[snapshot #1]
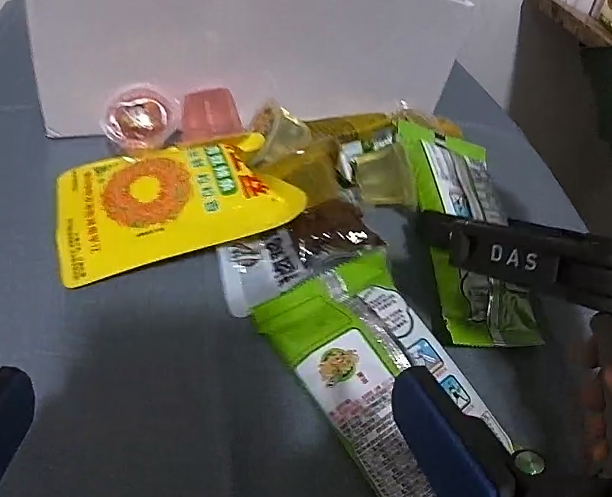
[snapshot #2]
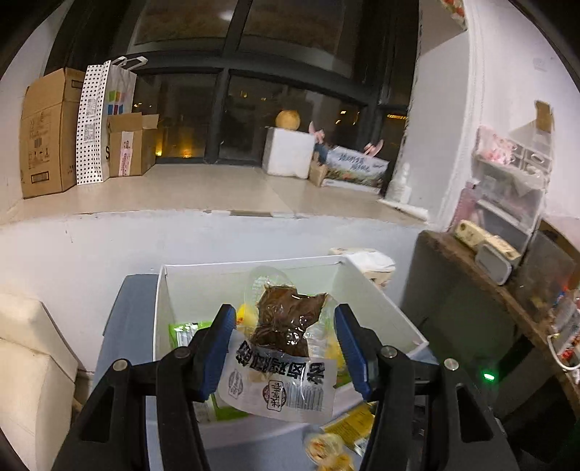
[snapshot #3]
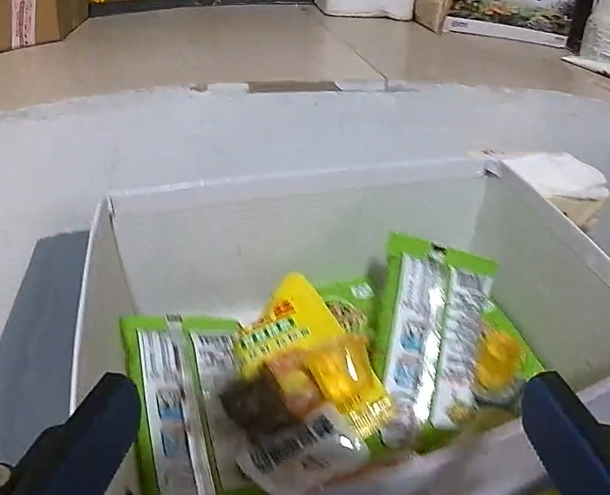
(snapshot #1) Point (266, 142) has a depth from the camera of 9.7 inches.
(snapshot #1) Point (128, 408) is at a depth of 6.2 inches.
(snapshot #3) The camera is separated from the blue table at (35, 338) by 12.6 inches.
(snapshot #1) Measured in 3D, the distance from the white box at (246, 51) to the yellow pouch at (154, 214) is 4.5 inches.
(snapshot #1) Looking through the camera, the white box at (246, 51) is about 9.4 inches away.
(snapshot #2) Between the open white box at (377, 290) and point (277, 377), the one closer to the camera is point (277, 377).
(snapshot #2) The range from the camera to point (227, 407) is 7.9 inches.
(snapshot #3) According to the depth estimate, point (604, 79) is 23.8 inches from the camera.
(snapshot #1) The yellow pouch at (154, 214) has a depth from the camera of 8.0 inches.
